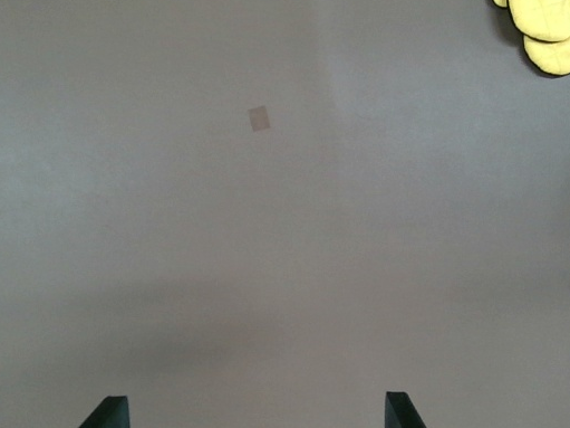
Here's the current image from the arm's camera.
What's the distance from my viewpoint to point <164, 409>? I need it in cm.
around 60.1 centimeters
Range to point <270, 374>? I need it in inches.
around 23.4 inches
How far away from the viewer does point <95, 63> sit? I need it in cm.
around 57.9 centimeters
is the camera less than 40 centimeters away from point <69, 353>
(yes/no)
no
